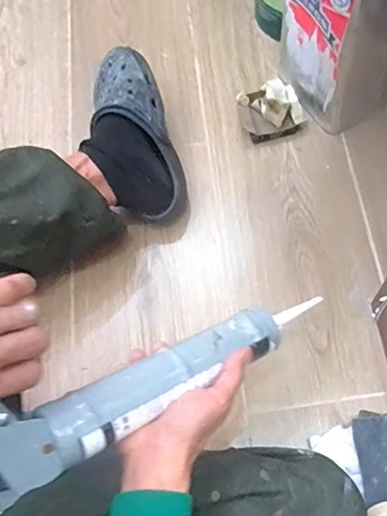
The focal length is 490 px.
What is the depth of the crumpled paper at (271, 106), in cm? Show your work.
Edge pixels: (240, 125), (298, 100)
Actual size ≈ 9.4 cm
Size in pixels = √((298 − 240)² + (125 − 100)²) = 63 px
Depth = focal length × actual size / size in pixels = 490 × 9.4 / 63 = 73.1 cm
